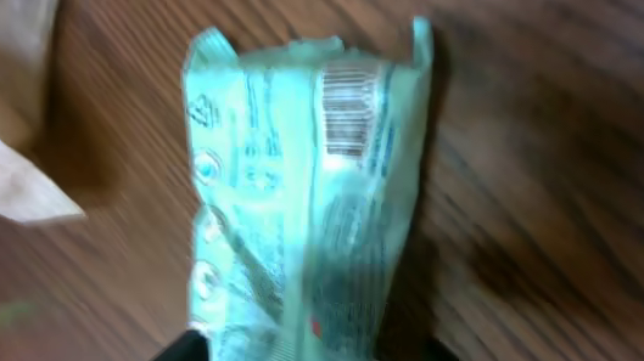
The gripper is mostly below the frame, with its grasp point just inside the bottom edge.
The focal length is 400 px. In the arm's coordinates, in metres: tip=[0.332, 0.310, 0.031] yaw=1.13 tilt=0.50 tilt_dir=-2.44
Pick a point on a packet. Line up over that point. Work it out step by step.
Packet: at (300, 210)
Spot straight below the gripper: (330, 339)
Error right in the image ≈ -0.010 m
Error up in the image ≈ 0.032 m
Image right, in the arm's axes = (cos(yaw), sin(yaw)) = (cos(1.13), sin(1.13)) = (0.427, 0.904)
Image up, in the arm's axes = (-sin(yaw), cos(yaw)) = (-0.904, 0.427)
Move = error right × image right + error up × image up = -0.010 × (0.427, 0.904) + 0.032 × (-0.904, 0.427) = (-0.033, 0.005) m
Target = tip + move = (0.332, 0.310) + (-0.033, 0.005) = (0.299, 0.315) m
Distance to move = √((-0.033)² + 0.005²) = 0.033 m
Lined up to begin with (within 0.02 m)? 0.033 ≥ 0.02, so no
